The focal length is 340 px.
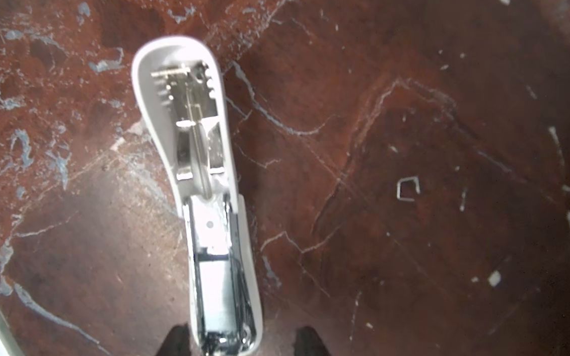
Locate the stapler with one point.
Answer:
(203, 178)

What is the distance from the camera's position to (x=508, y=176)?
14.1 cm

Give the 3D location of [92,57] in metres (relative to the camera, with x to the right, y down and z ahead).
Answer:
(-0.084, -0.049, 0.134)

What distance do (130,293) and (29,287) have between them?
0.05 metres

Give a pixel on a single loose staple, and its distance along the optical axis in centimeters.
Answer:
(406, 191), 14.0 centimeters

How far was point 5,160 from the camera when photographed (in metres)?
0.14

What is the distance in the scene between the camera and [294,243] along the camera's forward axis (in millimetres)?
140

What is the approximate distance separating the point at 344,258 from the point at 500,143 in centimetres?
7.1

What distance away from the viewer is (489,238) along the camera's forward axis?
0.14m

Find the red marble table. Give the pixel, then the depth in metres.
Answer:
(420, 26), 0.137 metres

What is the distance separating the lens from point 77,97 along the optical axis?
0.14 metres

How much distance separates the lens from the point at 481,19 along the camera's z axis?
137mm

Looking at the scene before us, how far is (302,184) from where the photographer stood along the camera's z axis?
0.457 ft

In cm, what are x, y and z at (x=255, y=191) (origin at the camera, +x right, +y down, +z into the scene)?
(-1.3, 0.5, 13.9)

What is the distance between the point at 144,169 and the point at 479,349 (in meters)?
0.14

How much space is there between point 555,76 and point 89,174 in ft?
0.61

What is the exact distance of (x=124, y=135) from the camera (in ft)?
0.45
